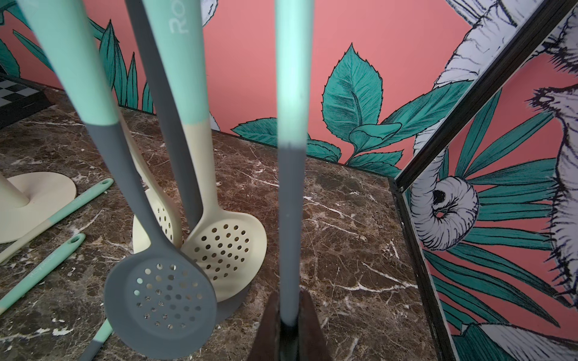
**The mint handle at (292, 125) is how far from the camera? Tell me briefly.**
The z-distance from the camera to the mint handle at (292, 125) is 57 mm.

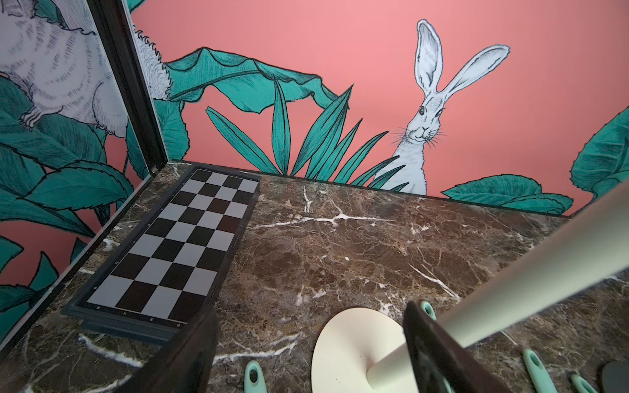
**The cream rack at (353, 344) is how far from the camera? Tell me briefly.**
The z-distance from the camera to the cream rack at (353, 344) is 259 mm.

